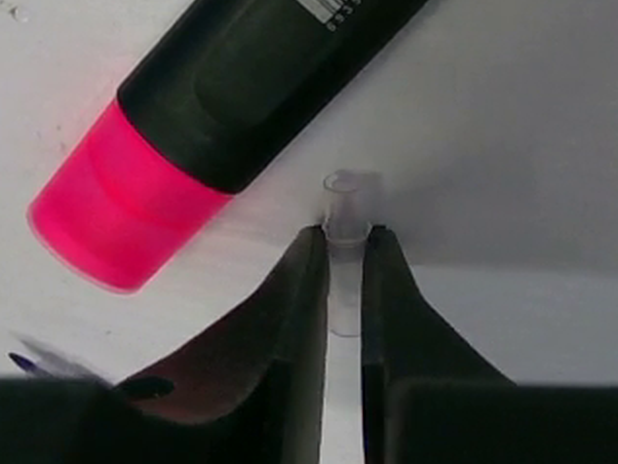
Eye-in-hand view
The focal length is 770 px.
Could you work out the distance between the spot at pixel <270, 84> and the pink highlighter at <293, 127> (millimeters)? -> 10
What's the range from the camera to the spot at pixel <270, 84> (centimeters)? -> 11.8
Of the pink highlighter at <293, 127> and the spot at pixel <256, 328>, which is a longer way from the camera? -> pink highlighter at <293, 127>
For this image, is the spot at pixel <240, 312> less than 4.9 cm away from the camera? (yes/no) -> no
